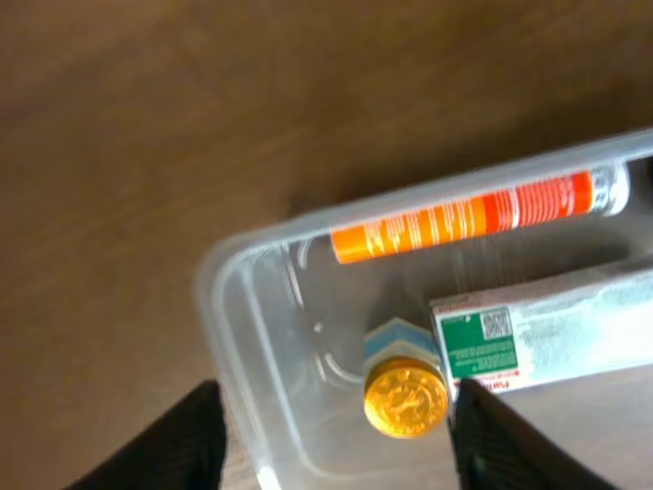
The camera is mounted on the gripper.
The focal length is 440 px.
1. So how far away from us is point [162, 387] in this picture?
282 mm
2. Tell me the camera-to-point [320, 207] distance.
247 mm
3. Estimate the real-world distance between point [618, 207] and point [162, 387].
275 mm
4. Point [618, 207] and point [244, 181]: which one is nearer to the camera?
Point [618, 207]
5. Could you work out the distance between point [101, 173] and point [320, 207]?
127 mm
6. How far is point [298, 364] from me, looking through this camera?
269 mm
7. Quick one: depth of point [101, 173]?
256 mm
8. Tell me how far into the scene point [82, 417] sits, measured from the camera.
293 mm
